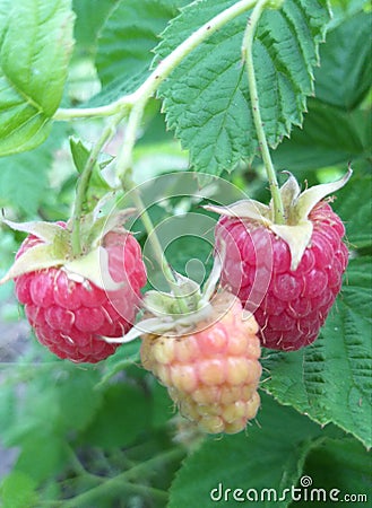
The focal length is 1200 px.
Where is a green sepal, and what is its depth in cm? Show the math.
Location: (291, 212)
Endpoints: (206, 209), (347, 181)
Size in the image = √((347 - 206)² + (209 - 181)²) = 144 px
Real size ≈ 2.2 cm
Distance = focal length × real size / size in the image = 1200 × 2.2 / 144 = 18.3 cm
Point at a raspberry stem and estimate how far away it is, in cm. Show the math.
Location: (154, 238)
Endpoints: (124, 143), (186, 313)
Size in the image = √((186 - 124)² + (313 - 143)²) = 181 px
Real size ≈ 2.5 cm
Distance = focal length × real size / size in the image = 1200 × 2.5 / 181 = 16.6 cm
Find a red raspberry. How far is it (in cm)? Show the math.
Location: (277, 280)
Endpoints: (249, 219), (317, 335)
Size in the image = √((317 - 249)² + (335 - 219)²) = 134 px
Real size ≈ 2.0 cm
Distance = focal length × real size / size in the image = 1200 × 2.0 / 134 = 17.9 cm
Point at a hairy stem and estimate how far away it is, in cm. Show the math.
Location: (86, 182)
Endpoints: (72, 254), (122, 112)
Size in the image = √((122 - 72)² + (254 - 112)²) = 151 px
Real size ≈ 2.1 cm
Distance = focal length × real size / size in the image = 1200 × 2.1 / 151 = 16.7 cm
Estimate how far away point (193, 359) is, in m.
0.168
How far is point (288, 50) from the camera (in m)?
0.220
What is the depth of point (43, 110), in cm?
17.8
